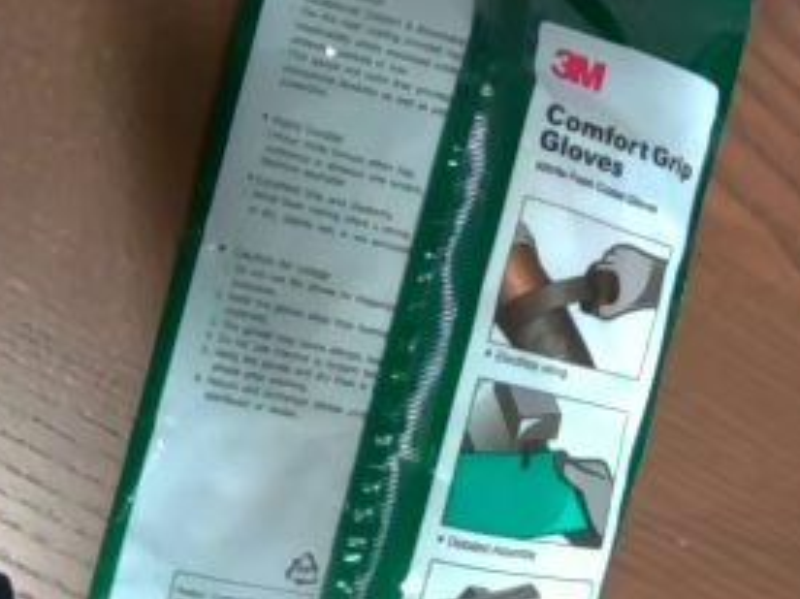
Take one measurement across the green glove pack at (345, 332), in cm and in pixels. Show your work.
Actual span ≈ 13.2 cm
Opposite edges: (173, 288), (649, 411)
Span in the image = √((649 - 173)² + (411 - 288)²) = 492 px
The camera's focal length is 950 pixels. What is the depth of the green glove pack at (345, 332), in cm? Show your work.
Depth = focal length · actual span / span in the image = 950 · 13.2 / 492 = 25.5 cm
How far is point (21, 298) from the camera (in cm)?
22.4
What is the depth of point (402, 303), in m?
0.24
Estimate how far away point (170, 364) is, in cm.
22.7
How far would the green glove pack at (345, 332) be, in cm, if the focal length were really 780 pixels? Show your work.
Depth = focal length · actual span / span in the image = 780 · 13.2 / 492 = 20.9 cm
